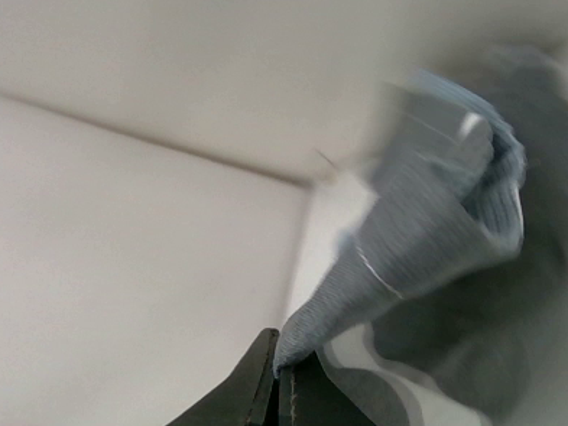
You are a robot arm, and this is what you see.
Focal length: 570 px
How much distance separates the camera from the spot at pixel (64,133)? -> Roughly 76.9 centimeters from the viewpoint.
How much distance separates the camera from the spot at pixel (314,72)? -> Roughly 51.6 centimeters from the viewpoint.
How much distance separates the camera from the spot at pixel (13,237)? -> Roughly 72.9 centimeters from the viewpoint.
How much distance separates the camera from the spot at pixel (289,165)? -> Roughly 77.0 centimeters from the viewpoint.
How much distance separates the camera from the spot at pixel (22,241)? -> Roughly 73.1 centimeters from the viewpoint.
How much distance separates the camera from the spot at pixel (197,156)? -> Roughly 81.7 centimeters from the viewpoint.
